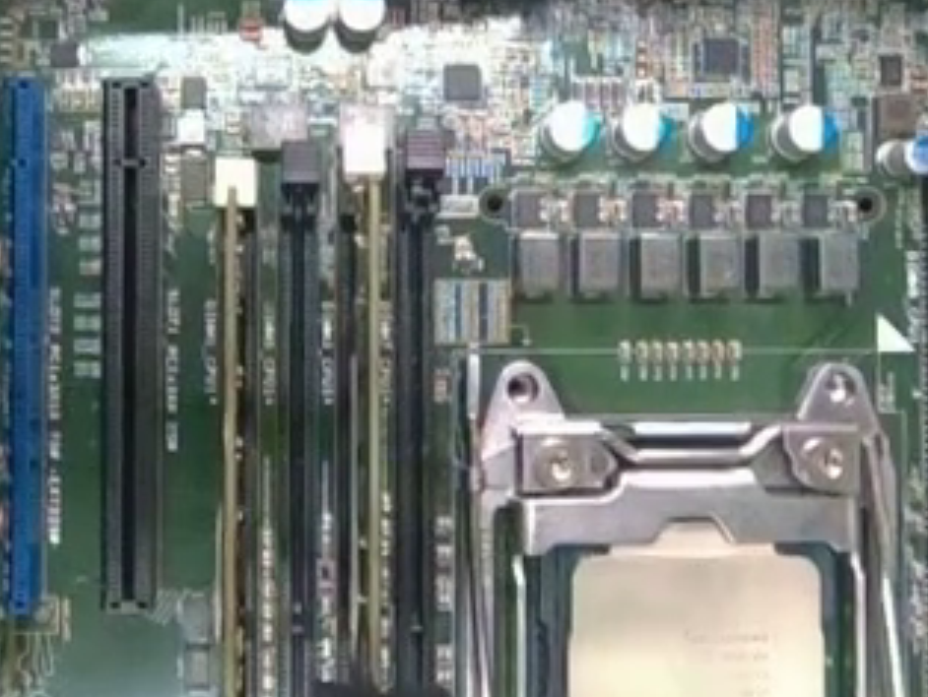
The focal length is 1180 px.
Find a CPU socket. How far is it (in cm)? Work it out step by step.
Pixel: (687, 609)
Opposite edges: (468, 619), (900, 623)
Span in the image = √((900 - 468)² + (623 - 619)²) = 432 px
Actual span ≈ 7.5 cm
Depth = focal length · actual span / span in the image = 1180 · 7.5 / 432 = 20.5 cm
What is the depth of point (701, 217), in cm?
20.5
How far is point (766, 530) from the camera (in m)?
0.198
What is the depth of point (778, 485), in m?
0.202
